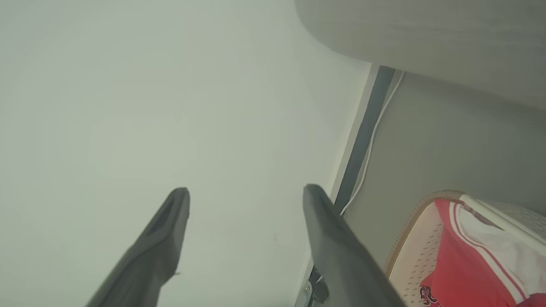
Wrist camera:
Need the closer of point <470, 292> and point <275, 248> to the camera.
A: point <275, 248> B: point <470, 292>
B
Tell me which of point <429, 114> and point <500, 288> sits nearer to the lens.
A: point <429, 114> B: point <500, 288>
B
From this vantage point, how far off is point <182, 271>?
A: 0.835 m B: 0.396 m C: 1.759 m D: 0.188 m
A
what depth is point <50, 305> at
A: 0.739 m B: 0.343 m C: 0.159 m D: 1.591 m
A
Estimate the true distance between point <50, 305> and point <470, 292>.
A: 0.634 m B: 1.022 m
B
